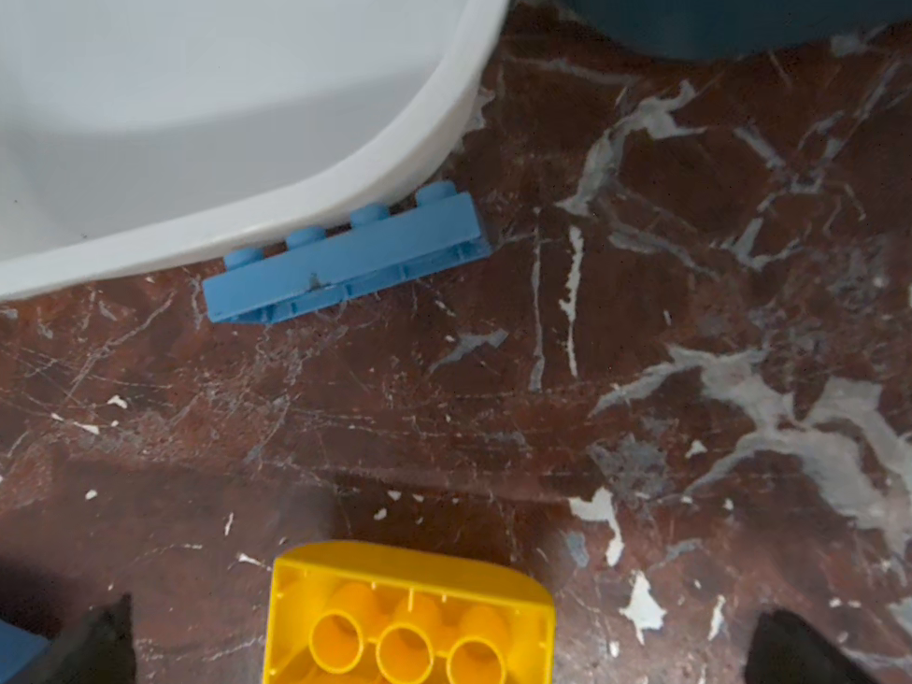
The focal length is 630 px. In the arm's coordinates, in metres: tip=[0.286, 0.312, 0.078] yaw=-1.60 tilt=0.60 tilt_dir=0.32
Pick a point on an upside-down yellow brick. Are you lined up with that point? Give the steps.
Upside-down yellow brick: at (406, 650)
Where the gripper would land if lowered straight down: (485, 514)
Error right in the picture ≈ -0.015 m
Error up in the picture ≈ -0.024 m
Picture right, in the arm's axes = (cos(yaw), sin(yaw)) = (cos(-1.60), sin(-1.60)) = (-0.029, -1.000)
Picture up, in the arm's axes = (-sin(yaw), cos(yaw)) = (1.000, -0.029)
Move = error right * picture right + error up * picture up = -0.015 * (-0.029, -1.000) + (-0.024) * (1.000, -0.029) = (-0.024, 0.016) m
Goal = tip + move = (0.286, 0.312) + (-0.024, 0.016) = (0.262, 0.328) m
Distance to move = sqrt((-0.024)^2 + 0.016^2) = 0.029 m
Lined up (within 0.02 m)? 0.029 >= 0.02, so no
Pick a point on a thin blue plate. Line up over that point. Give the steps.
Thin blue plate: at (349, 256)
Where the gripper would land if lowered straight down: (485, 514)
Error right in the picture ≈ -0.025 m
Error up in the picture ≈ 0.059 m
Picture right, in the arm's axes = (cos(yaw), sin(yaw)) = (cos(-1.60), sin(-1.60)) = (-0.029, -1.000)
Picture up, in the arm's axes = (-sin(yaw), cos(yaw)) = (1.000, -0.029)
Move = error right * picture right + error up * picture up = -0.025 * (-0.029, -1.000) + 0.059 * (1.000, -0.029) = (0.060, 0.023) m
Goal = tip + move = (0.286, 0.312) + (0.060, 0.023) = (0.346, 0.335) m
Distance to move = sqrt(0.060^2 + 0.023^2) = 0.064 m
Lined up already (within 0.02 m)? 0.064 >= 0.02, so no
